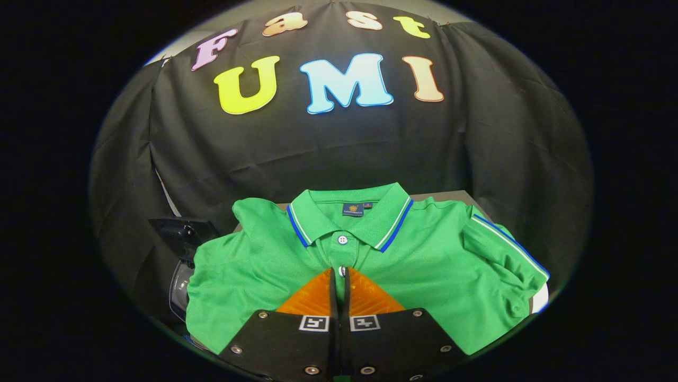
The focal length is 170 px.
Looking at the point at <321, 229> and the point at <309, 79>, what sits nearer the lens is the point at <321, 229>.
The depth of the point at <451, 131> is 67.7 cm.
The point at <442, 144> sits 71.2 cm from the camera.
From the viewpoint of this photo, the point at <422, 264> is 14.0 cm away.
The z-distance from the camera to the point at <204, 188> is 65.3 cm.
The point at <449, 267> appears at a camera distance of 12.9 cm.
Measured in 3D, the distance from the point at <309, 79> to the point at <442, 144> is 68.9 cm.
